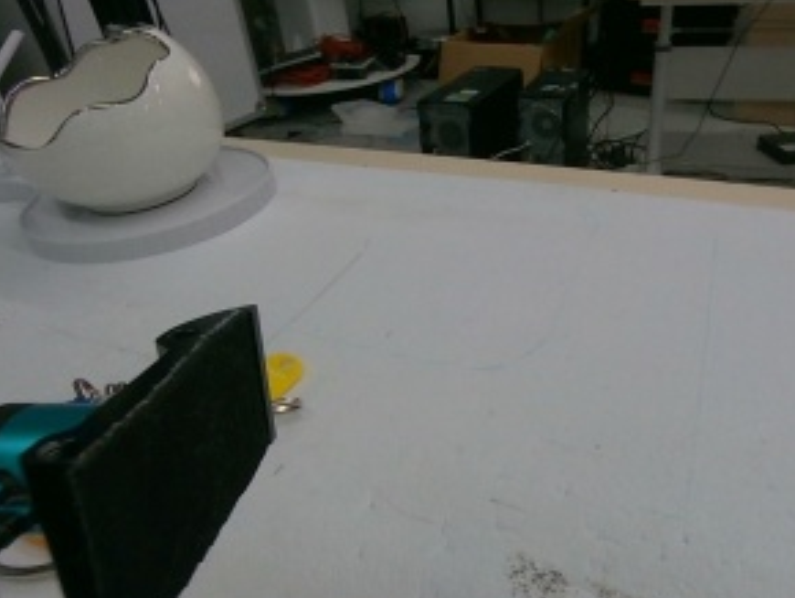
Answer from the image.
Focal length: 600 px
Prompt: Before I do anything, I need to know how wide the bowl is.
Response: 12.8cm

